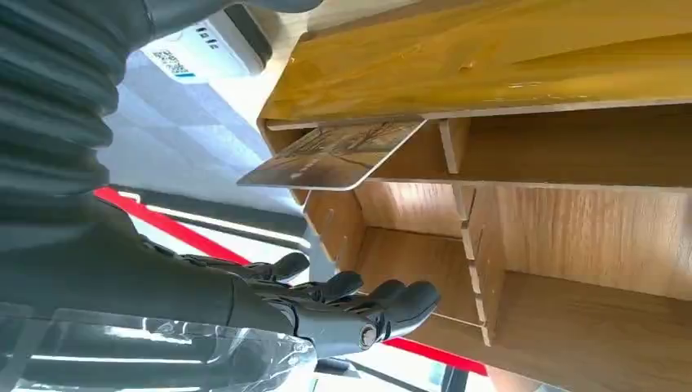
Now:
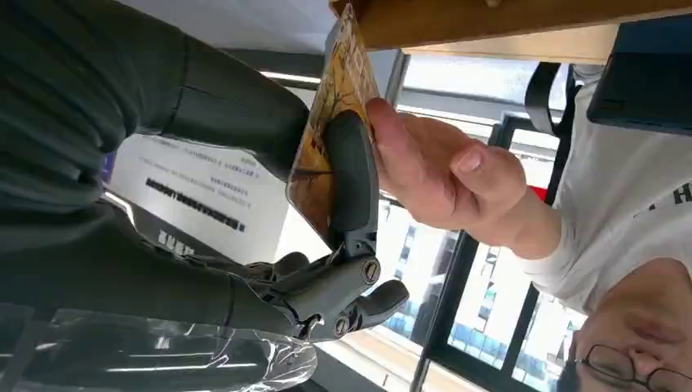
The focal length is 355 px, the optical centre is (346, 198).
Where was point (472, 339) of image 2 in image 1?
out of view
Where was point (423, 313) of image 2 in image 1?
out of view
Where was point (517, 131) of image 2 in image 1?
hidden
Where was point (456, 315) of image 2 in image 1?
out of view
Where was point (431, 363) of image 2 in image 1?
out of view
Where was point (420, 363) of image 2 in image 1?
out of view
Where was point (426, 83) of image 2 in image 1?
hidden
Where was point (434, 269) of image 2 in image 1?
out of view
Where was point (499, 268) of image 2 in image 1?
out of view
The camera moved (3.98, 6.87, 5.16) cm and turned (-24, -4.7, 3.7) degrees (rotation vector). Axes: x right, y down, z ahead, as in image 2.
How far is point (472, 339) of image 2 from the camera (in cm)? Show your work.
In image 1: out of view, so can't triangulate
Estimated depth ≈ 301.5 cm
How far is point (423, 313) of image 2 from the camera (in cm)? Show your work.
In image 1: out of view, so can't triangulate
Estimated depth ≈ 325.5 cm
